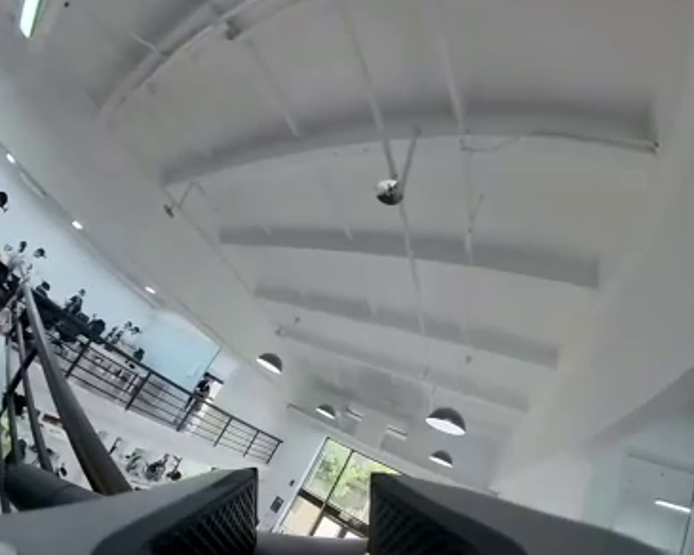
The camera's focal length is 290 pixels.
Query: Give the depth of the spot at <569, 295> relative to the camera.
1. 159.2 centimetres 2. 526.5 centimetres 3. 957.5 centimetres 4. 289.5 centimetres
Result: 4
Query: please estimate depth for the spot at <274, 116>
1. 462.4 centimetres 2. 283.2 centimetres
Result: 2
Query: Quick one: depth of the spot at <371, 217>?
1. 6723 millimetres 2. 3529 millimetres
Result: 2
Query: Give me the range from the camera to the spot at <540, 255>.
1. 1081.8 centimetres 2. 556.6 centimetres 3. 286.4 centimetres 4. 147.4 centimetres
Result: 3
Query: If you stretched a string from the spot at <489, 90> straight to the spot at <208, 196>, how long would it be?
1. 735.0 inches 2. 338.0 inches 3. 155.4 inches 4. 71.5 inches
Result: 3
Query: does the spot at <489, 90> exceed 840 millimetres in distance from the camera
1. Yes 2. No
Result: 1
